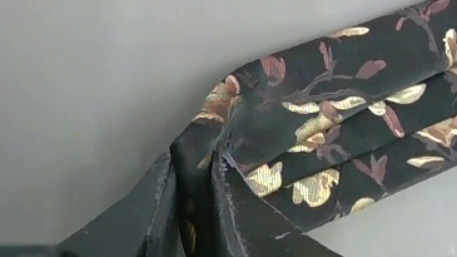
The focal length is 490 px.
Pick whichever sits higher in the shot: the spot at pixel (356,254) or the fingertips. the fingertips
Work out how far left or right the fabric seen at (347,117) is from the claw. right: 57 mm
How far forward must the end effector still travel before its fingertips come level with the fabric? approx. 31 mm
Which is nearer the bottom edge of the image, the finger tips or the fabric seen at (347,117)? the finger tips
